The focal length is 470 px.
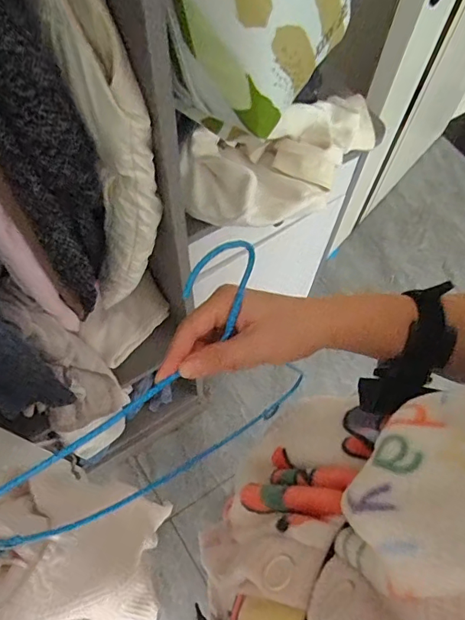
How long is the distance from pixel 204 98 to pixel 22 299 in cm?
36.0

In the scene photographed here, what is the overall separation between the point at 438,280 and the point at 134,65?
4.882ft

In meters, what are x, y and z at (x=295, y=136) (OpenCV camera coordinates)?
(0.092, -0.247, 0.693)

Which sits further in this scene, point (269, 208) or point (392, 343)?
point (269, 208)

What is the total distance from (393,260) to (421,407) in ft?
4.838

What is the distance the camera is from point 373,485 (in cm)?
24.0

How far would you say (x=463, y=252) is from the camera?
1661mm

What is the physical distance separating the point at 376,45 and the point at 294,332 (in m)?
1.253

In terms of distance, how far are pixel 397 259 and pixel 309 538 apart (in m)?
1.469

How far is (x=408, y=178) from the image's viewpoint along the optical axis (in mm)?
1721

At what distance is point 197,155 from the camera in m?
0.639

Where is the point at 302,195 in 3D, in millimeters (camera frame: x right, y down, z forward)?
(98, -156, 663)

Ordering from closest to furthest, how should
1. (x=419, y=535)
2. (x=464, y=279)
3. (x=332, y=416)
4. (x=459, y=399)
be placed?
1. (x=419, y=535)
2. (x=459, y=399)
3. (x=332, y=416)
4. (x=464, y=279)

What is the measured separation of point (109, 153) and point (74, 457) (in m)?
0.860

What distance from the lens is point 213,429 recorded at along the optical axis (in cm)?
131.6

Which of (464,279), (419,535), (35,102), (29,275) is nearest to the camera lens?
(419,535)

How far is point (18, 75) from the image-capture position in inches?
14.44

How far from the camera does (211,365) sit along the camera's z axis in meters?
0.338

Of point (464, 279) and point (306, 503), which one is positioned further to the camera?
point (464, 279)

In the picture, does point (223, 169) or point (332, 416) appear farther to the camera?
point (223, 169)

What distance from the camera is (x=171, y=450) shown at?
1307 millimetres

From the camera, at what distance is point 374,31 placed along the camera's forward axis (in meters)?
1.248

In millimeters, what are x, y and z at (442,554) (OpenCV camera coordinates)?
(85, 99, 184)
